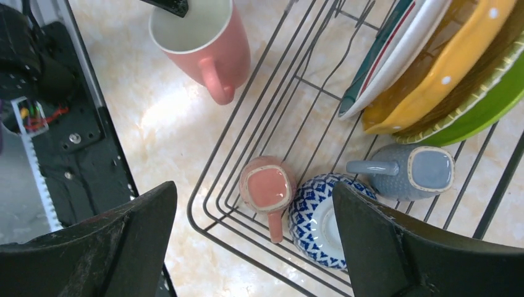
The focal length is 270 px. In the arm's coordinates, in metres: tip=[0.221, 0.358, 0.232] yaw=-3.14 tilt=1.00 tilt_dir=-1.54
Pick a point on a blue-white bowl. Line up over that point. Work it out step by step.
Blue-white bowl: at (313, 229)
Going straight down, the gripper lands at: (261, 187)
Gap right in the picture ≈ 0.055 m
Gap up in the picture ≈ -0.045 m
Picture right, in the arm's axes = (cos(yaw), sin(yaw)) = (cos(-3.14), sin(-3.14)) = (-1.000, -0.002)
Picture up, in the arm's axes = (-sin(yaw), cos(yaw)) = (0.002, -1.000)
Move = gap right × picture right + gap up × picture up = 0.055 × (-1.000, -0.002) + (-0.045) × (0.002, -1.000) = (-0.055, 0.045) m
Goal = tip + move = (0.221, 0.358) + (-0.055, 0.045) = (0.166, 0.403) m
Length of the move = √((-0.055)² + 0.045²) = 0.071 m
Lined up before moving (within 0.02 m)? 0.071 ≥ 0.02, so no
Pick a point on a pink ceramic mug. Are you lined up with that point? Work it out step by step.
Pink ceramic mug: at (199, 49)
Going straight down, the gripper lands at: (261, 187)
Gap right in the picture ≈ -0.051 m
Gap up in the picture ≈ 0.113 m
Picture right, in the arm's axes = (cos(yaw), sin(yaw)) = (cos(-3.14), sin(-3.14)) = (-1.000, -0.002)
Picture up, in the arm's axes = (-sin(yaw), cos(yaw)) = (0.002, -1.000)
Move = gap right × picture right + gap up × picture up = -0.051 × (-1.000, -0.002) + 0.113 × (0.002, -1.000) = (0.051, -0.113) m
Goal = tip + move = (0.221, 0.358) + (0.051, -0.113) = (0.272, 0.245) m
Length of the move = √(0.051² + (-0.113)²) = 0.124 m
Lined up (within 0.02 m)? 0.124 ≥ 0.02, so no
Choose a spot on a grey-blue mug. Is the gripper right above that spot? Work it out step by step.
Grey-blue mug: at (409, 170)
Going straight down, the gripper lands at: (261, 187)
Gap right in the picture ≈ 0.139 m
Gap up in the picture ≈ 0.016 m
Picture right, in the arm's axes = (cos(yaw), sin(yaw)) = (cos(-3.14), sin(-3.14)) = (-1.000, -0.002)
Picture up, in the arm's axes = (-sin(yaw), cos(yaw)) = (0.002, -1.000)
Move = gap right × picture right + gap up × picture up = 0.139 × (-1.000, -0.002) + 0.016 × (0.002, -1.000) = (-0.139, -0.016) m
Goal = tip + move = (0.221, 0.358) + (-0.139, -0.016) = (0.082, 0.342) m
Length of the move = √((-0.139)² + (-0.016)²) = 0.140 m
Lined up (within 0.02 m)? 0.140 ≥ 0.02, so no
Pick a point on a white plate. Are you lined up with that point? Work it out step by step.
White plate: at (379, 80)
Going straight down, the gripper lands at: (261, 187)
Gap right in the picture ≈ 0.093 m
Gap up in the picture ≈ 0.082 m
Picture right, in the arm's axes = (cos(yaw), sin(yaw)) = (cos(-3.14), sin(-3.14)) = (-1.000, -0.002)
Picture up, in the arm's axes = (-sin(yaw), cos(yaw)) = (0.002, -1.000)
Move = gap right × picture right + gap up × picture up = 0.093 × (-1.000, -0.002) + 0.082 × (0.002, -1.000) = (-0.093, -0.082) m
Goal = tip + move = (0.221, 0.358) + (-0.093, -0.082) = (0.128, 0.276) m
Length of the move = √((-0.093)² + (-0.082)²) = 0.124 m
Lined up (within 0.02 m)? 0.124 ≥ 0.02, so no
